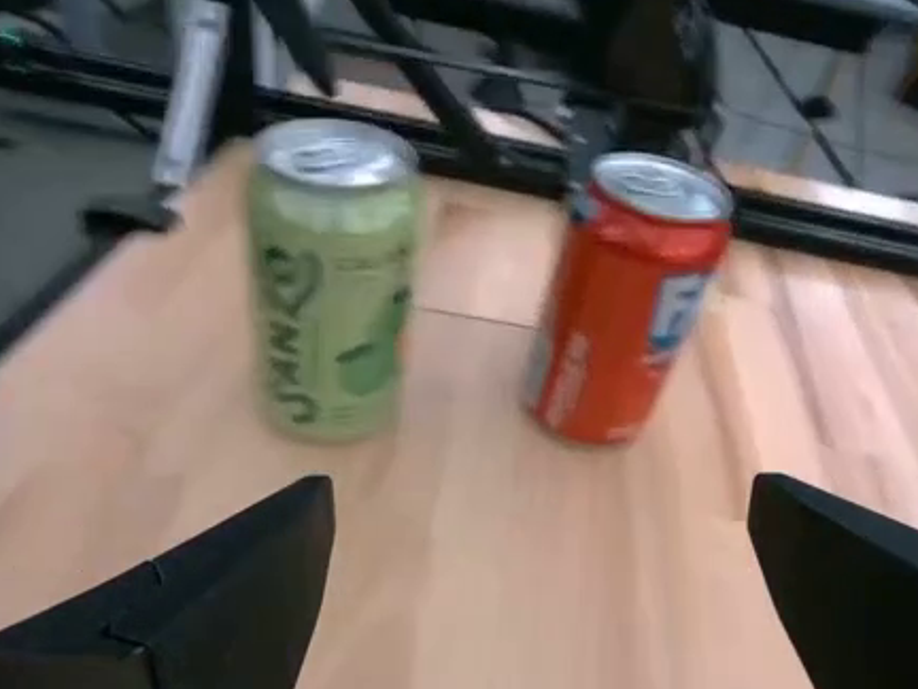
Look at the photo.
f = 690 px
Please find the distance between the green can near (332, 183) and the gripper's fingertips. A rough figure will do.
~161 mm
What move in the plane normal to the approach direction makes the tool tip face the orange can near (649, 234) head-on? A rough figure will do.
right: 49 mm; up: 16 mm
If we only count the gripper's forward direction, how far is the orange can near (649, 234) from the fingertips? A rough figure will do.
~161 mm
